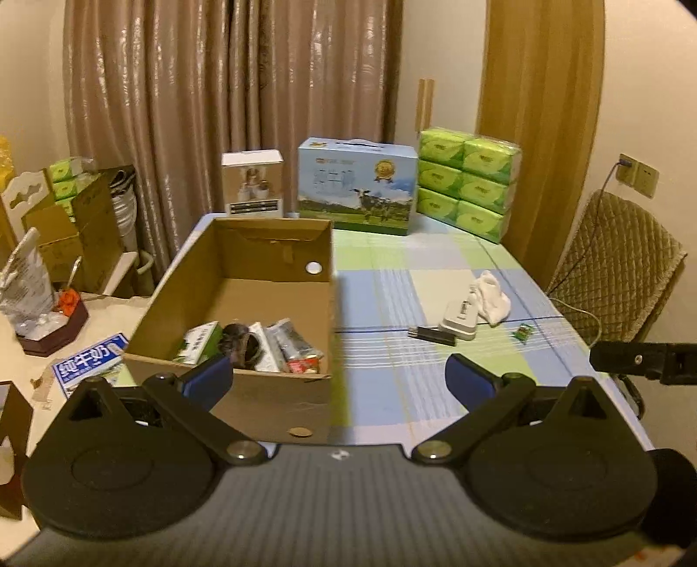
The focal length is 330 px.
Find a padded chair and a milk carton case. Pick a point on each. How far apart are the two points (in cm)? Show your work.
Padded chair: at (614, 266), depth ≈ 73.2 cm
Milk carton case: at (355, 190), depth ≈ 74.8 cm
Difference in the image plane ≈ 82.7 cm
Depth difference = 74.8 - 73.2 = 1.6 cm
Total distance = √(difference in the image plane² + depth difference²) = √(82.7² + 1.6²) = 82.7 cm
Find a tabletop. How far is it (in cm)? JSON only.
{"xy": [405, 384], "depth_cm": 42.7}
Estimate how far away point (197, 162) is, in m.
1.512
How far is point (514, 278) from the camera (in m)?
0.660
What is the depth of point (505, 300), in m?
0.558
